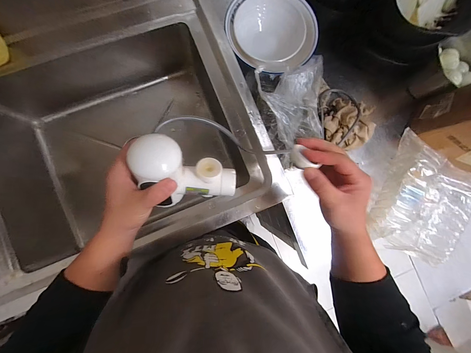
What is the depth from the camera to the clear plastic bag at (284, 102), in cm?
49.7
